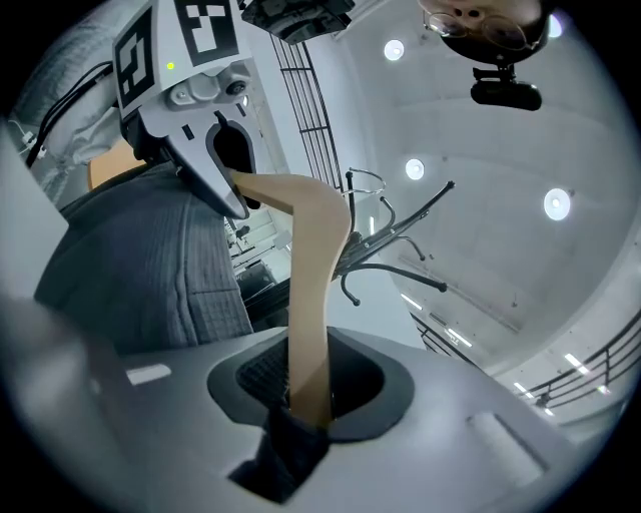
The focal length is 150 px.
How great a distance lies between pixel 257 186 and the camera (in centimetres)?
12.9

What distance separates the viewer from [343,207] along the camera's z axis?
4.58 inches

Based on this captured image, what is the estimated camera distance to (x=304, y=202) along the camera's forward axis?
11.7cm

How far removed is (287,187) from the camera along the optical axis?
0.406 feet

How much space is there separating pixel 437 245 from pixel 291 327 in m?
5.636

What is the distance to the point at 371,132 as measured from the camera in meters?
3.551

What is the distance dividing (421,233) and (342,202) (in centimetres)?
553.6

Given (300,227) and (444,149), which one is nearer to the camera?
(300,227)

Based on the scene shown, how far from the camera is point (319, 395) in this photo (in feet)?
0.228

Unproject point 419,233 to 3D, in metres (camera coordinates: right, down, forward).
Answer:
(3.380, -0.676, 4.512)

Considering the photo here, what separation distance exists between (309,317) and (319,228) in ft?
0.202

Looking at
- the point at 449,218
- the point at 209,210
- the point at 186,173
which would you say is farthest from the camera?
the point at 449,218

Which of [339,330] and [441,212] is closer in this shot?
[339,330]

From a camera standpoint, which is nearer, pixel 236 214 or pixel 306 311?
pixel 306 311

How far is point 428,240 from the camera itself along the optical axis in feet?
14.302

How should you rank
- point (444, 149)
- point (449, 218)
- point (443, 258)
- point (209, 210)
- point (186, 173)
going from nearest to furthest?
point (186, 173), point (209, 210), point (444, 149), point (449, 218), point (443, 258)

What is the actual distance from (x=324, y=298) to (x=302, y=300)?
13 mm

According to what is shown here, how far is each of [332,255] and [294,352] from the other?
0.218ft

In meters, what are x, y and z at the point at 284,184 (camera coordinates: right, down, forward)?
(-0.029, -0.061, 0.125)

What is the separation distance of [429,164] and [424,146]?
19.17 inches

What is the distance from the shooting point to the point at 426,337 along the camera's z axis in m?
3.232

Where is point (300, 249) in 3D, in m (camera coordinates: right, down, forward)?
(-0.012, -0.003, 0.104)

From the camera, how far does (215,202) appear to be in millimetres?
117
